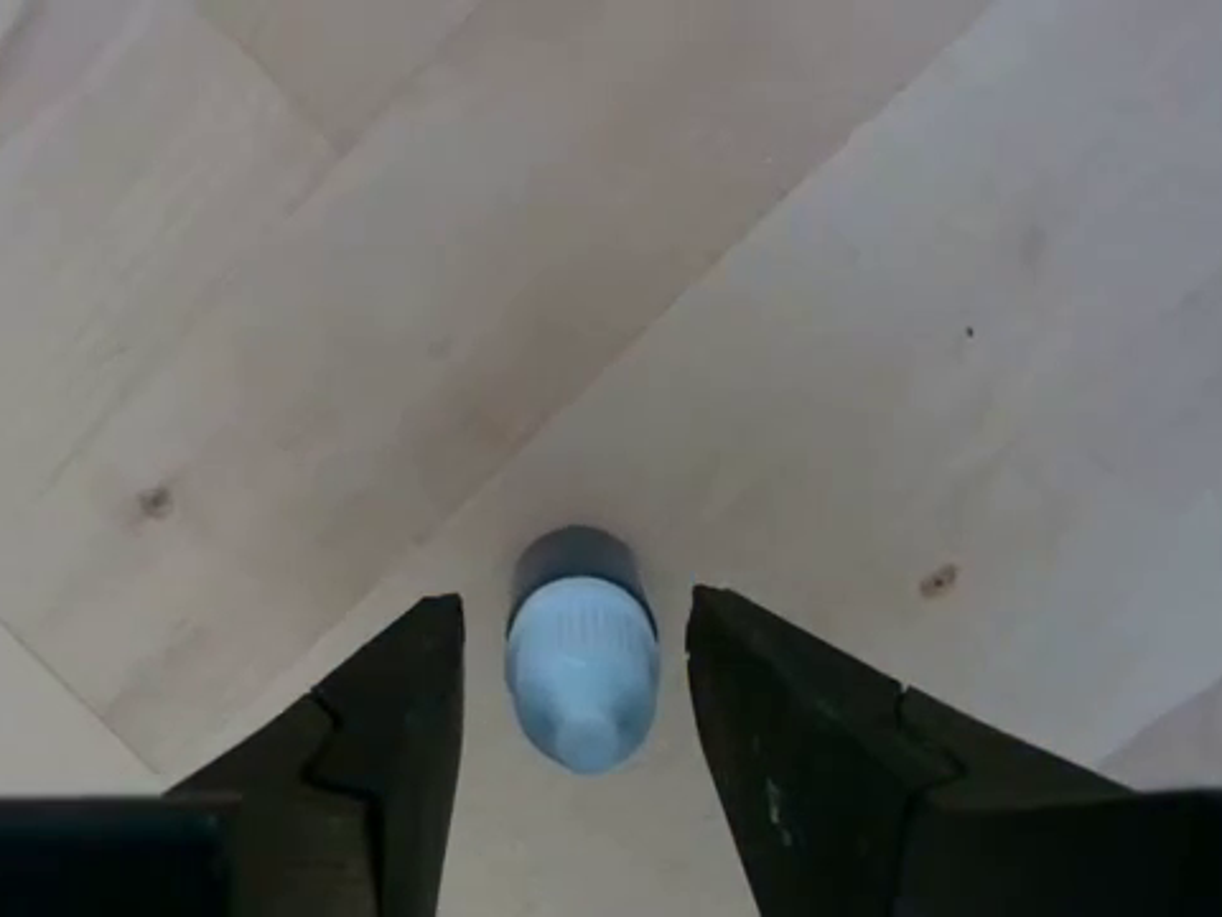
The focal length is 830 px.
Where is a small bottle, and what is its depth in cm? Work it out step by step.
Position in the image: (584, 661)
Endpoints: (507, 650), (658, 650)
Size in the image = 658 − 507 = 151 px
Real size ≈ 1.8 cm
Distance = focal length × real size ÷ size in the image = 830 × 1.8 ÷ 151 = 9.9 cm
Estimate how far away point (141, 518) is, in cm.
12.5
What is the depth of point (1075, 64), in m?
0.103
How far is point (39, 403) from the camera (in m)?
0.123
